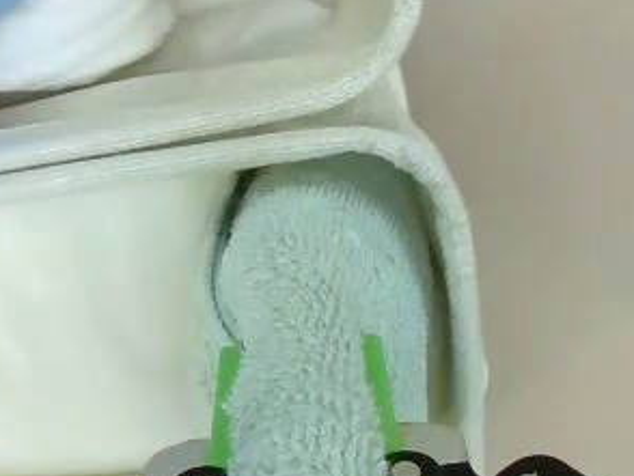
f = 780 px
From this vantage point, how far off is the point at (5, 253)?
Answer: 34.0 centimeters
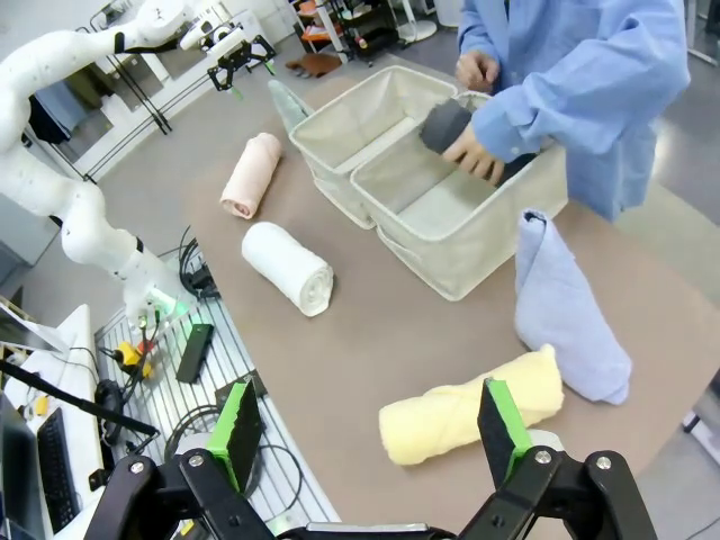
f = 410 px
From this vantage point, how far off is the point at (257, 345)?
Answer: 68.4 centimeters
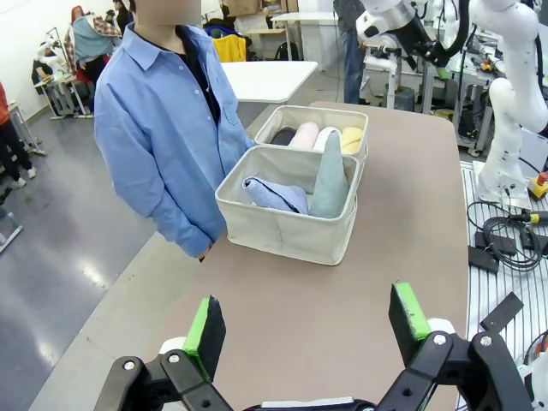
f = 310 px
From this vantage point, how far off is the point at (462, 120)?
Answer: 240.9 centimeters
